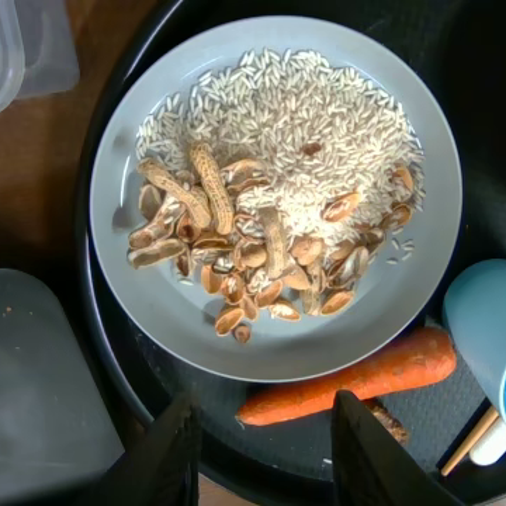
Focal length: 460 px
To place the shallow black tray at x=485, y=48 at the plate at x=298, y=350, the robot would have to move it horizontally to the left in the image.
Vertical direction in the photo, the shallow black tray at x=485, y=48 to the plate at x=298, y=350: down.
